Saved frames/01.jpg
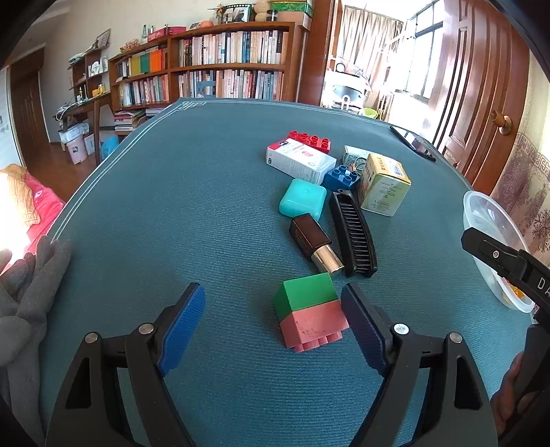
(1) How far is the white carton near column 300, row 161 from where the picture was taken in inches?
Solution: 9.0
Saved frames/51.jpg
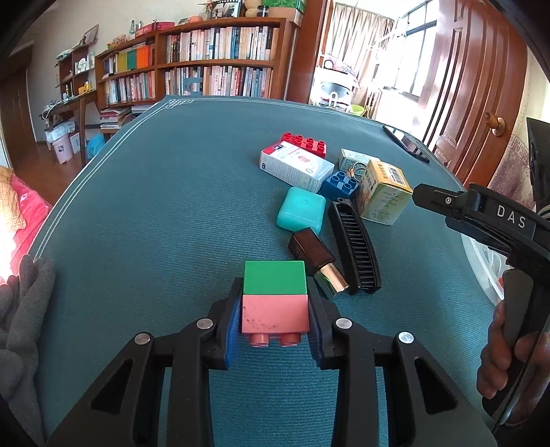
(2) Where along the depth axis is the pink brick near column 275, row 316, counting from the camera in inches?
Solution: 3.6
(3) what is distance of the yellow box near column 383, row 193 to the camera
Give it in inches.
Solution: 7.2
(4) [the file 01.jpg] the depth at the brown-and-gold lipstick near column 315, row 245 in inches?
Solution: 6.2
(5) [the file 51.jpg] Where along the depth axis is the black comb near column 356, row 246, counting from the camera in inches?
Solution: 6.8
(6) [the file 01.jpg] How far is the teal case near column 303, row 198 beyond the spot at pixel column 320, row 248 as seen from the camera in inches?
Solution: 1.5
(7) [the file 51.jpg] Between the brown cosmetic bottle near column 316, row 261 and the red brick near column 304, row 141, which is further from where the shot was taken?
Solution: red brick
